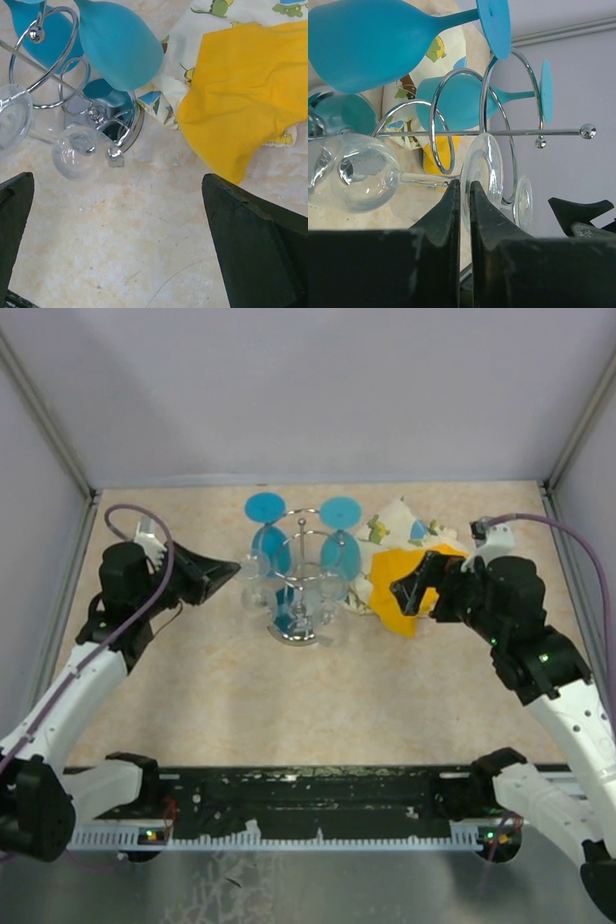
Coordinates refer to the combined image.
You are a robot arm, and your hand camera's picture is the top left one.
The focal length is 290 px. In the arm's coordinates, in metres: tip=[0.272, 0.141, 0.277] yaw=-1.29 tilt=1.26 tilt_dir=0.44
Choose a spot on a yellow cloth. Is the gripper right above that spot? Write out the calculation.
Yellow cloth: pixel (263, 85)
Going straight down, the gripper lands at: (209, 215)
Error right in the image ≈ 0.088 m
Error up in the image ≈ 0.151 m
Image right, in the arm's axes = (cos(yaw), sin(yaw)) = (cos(-1.29), sin(-1.29)) = (0.277, -0.961)
Image up, in the arm's axes = (-sin(yaw), cos(yaw)) = (0.961, 0.277)
Move = error right × image right + error up × image up = 0.088 × (0.277, -0.961) + 0.151 × (0.961, 0.277) = (0.169, -0.043) m
Goal = tip + move = (0.272, 0.141) + (0.169, -0.043) = (0.441, 0.098) m
Length of the move = √(0.169² + (-0.043)²) = 0.174 m
Lined up (within 0.02 m)? 0.174 ≥ 0.02, so no
